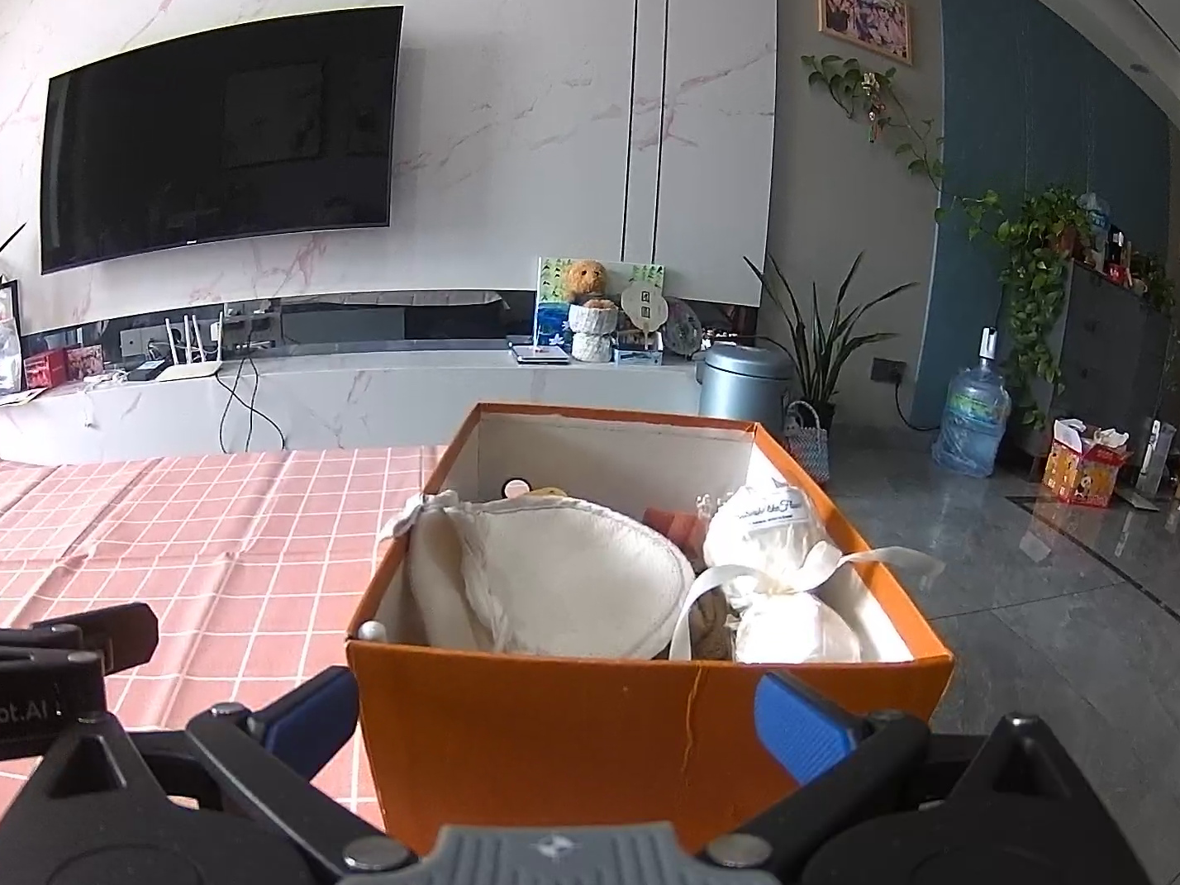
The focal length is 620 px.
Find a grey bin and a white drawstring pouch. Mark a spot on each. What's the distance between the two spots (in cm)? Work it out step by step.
Grey bin: at (744, 384), depth ≈ 152.2 cm
White drawstring pouch: at (793, 624), depth ≈ 24.6 cm
Offset in the image plane ≈ 55.1 cm
Depth offset = 152.2 − 24.6 = 127.6 cm
Distance = √(offset in the image plane² + depth offset²) = √(55.1² + 127.6²) = 139.0 cm
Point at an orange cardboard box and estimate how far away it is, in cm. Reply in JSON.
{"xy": [570, 731], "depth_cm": 19.3}
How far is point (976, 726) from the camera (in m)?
0.85
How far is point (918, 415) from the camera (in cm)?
218.7
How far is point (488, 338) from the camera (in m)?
1.83
